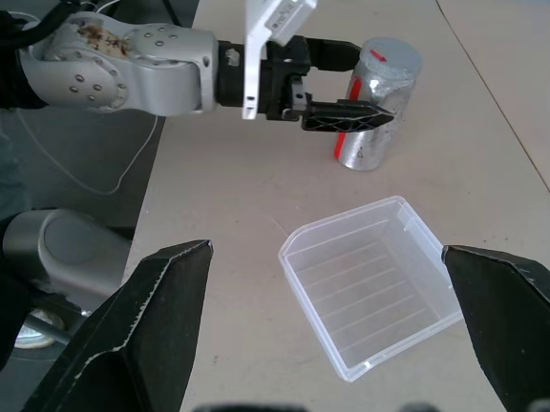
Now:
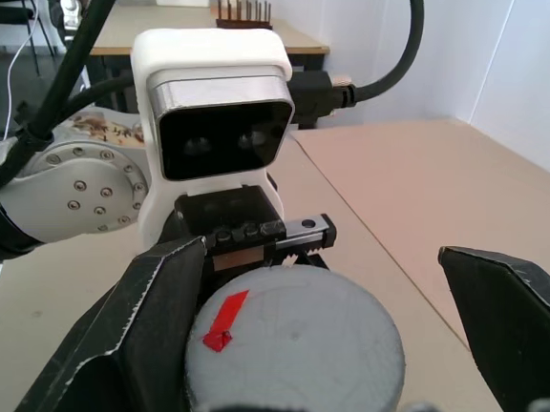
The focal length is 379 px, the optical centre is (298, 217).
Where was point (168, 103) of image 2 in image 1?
out of view
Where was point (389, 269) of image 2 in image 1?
[486, 107]
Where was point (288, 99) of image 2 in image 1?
out of view
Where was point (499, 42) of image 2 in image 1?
out of view
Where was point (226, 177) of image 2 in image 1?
out of view
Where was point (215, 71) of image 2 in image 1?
out of view
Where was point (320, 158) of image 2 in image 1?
[450, 14]
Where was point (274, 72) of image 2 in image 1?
out of view
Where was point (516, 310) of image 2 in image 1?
on the gripper
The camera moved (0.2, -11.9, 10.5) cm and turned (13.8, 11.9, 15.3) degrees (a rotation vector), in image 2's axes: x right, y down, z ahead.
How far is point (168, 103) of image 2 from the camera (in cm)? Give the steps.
In image 1: out of view, so can't triangulate
Depth: about 10.2 cm
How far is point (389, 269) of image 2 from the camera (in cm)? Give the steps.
In image 1: (486, 107)
Lens distortion: small
Without the rotation = (486, 107) rotated by (-13.8, -11.9, -15.3) degrees = (371, 174)
Disparity in y = 174 - 269 = -95 px
Pixels from centre = 174 - 217 = -43 px
Depth = (focal length * move down - pixels from centre * move ahead) / disparity = (379 * (-11.9) - (-43) * 10.5) / (-95) = (-4510.1 - (-451.5)) / (-95) = -4058.6 / (-95) = 42.7 cm
